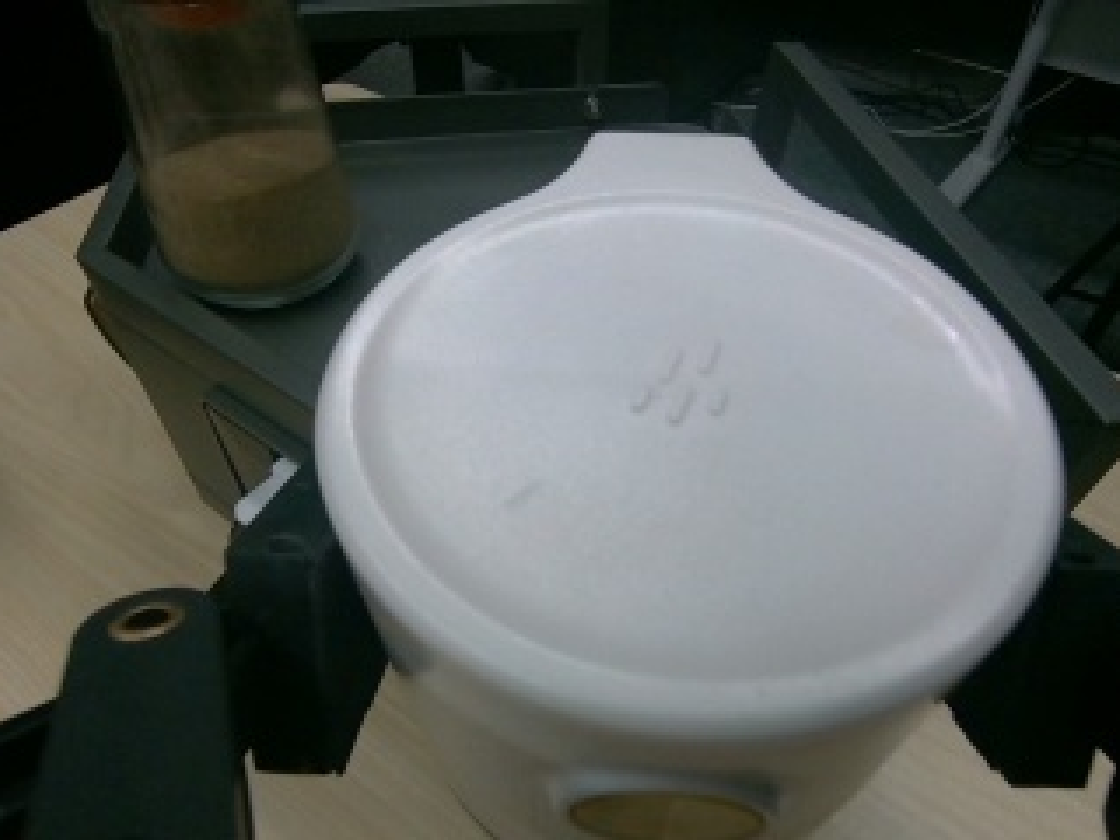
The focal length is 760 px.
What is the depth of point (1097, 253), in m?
1.200
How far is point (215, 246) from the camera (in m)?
0.224
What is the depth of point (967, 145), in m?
2.278
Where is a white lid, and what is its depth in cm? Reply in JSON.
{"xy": [691, 449], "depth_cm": 6.6}
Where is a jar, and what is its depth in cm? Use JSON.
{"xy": [243, 183], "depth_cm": 21.3}
